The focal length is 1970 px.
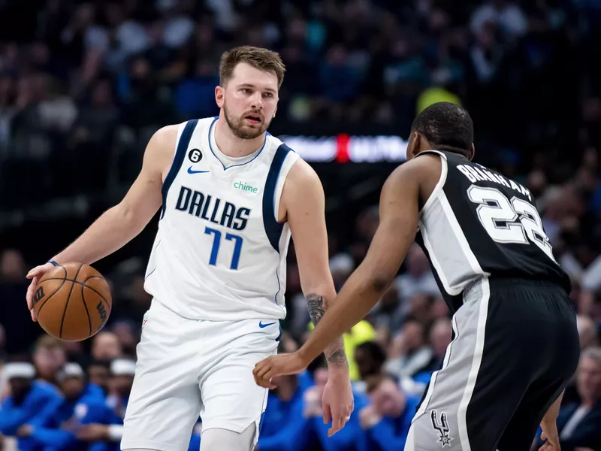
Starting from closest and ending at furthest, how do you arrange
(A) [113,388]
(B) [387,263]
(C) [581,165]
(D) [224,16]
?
(B) [387,263]
(A) [113,388]
(C) [581,165]
(D) [224,16]

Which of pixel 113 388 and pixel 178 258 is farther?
pixel 113 388

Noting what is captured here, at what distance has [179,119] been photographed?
26.4 m

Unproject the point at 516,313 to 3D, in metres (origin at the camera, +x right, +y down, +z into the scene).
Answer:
(0.92, 0.37, 8.43)

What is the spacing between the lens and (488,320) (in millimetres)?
8430

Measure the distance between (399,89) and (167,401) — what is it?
20.7 meters

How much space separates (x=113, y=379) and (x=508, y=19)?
669 inches

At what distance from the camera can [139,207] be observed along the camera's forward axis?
36.1 feet

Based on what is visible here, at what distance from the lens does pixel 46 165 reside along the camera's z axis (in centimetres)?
2678

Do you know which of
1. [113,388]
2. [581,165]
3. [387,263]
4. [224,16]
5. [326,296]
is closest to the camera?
[387,263]

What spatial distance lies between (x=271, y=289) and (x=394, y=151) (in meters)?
17.4

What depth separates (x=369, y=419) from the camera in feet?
54.4

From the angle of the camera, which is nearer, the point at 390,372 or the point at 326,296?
the point at 326,296

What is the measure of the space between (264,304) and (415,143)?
1343mm

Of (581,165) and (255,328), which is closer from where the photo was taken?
(255,328)

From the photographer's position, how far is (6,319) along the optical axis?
83.1 ft

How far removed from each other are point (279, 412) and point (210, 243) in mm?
8073

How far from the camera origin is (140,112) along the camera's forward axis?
27.6 metres

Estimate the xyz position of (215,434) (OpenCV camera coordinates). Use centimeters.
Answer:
(-41, 102, 959)

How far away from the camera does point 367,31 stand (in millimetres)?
34312

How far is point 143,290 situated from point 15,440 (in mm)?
6108

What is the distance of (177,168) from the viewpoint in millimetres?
10750

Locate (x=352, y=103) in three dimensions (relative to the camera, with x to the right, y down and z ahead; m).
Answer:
(0.82, -1.93, 31.06)
